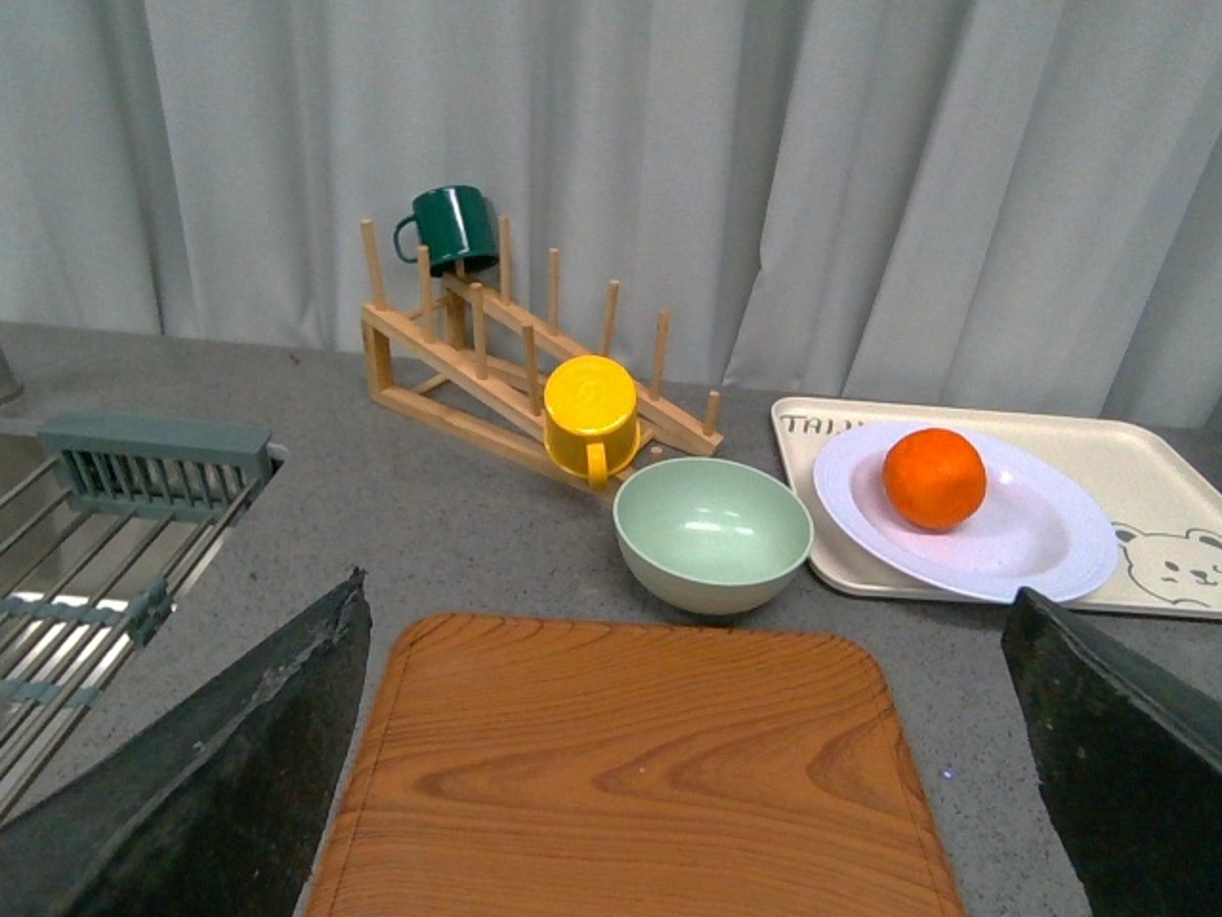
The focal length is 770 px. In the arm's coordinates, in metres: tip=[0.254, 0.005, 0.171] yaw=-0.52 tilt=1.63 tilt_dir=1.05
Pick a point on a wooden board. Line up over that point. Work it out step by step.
Wooden board: pixel (632, 765)
Spot straight below the gripper: below the picture
Offset right in the picture ~ 0.011 m
Offset up in the picture ~ 0.210 m
Picture right, in the arm's axes = (cos(yaw), sin(yaw)) = (cos(-0.52), sin(-0.52)) = (0.868, -0.497)
Picture up, in the arm's axes = (-sin(yaw), cos(yaw)) = (0.497, 0.868)
Move = offset right * picture right + offset up * picture up = 0.011 * (0.868, -0.497) + 0.210 * (0.497, 0.868) = (0.114, 0.177) m
New position = tip + move = (0.254, 0.005) + (0.114, 0.177) = (0.368, 0.182) m
Distance to move = sqrt(0.114**2 + 0.177**2) = 0.211 m
Lined up to begin with (within 0.02 m)? 0.211 >= 0.02, so no
